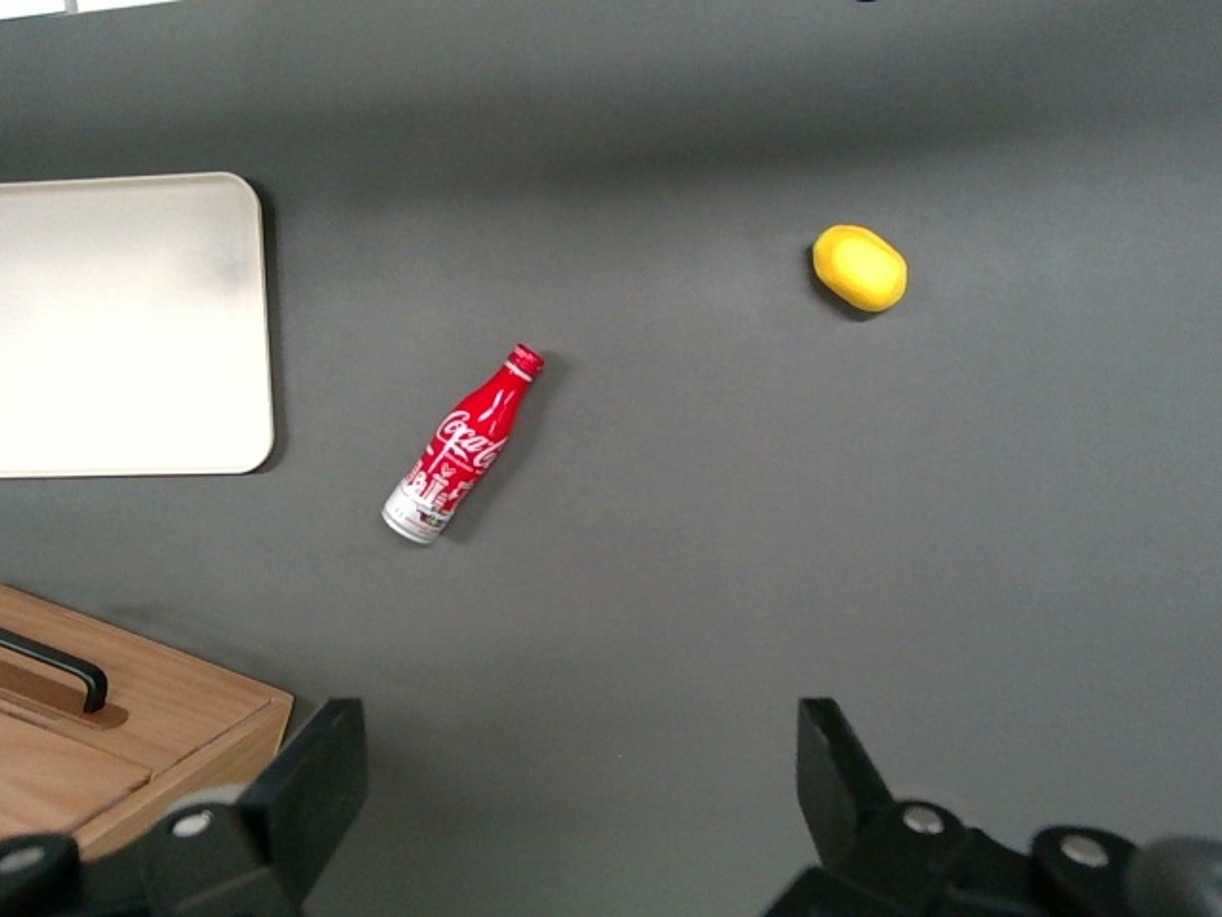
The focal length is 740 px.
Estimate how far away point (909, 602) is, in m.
0.64
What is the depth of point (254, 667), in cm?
68.8
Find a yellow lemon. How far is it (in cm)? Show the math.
Pixel: (860, 266)
Opposite edges: (819, 236), (900, 297)
Apparent span = √((900 - 819)² + (297 - 236)²) = 101 px
Actual span ≈ 8.3 cm
Distance = focal length · actual span / apparent span = 740 · 8.3 / 101 = 60.8 cm
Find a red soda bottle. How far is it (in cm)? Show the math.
Pixel: (468, 440)
Opposite edges: (399, 534), (533, 353)
Apparent span = √((533 - 399)² + (534 - 353)²) = 225 px
Actual span ≈ 19.3 cm
Distance = focal length · actual span / apparent span = 740 · 19.3 / 225 = 63.5 cm
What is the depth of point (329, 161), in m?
0.65
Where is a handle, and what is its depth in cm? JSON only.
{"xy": [27, 648], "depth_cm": 57.9}
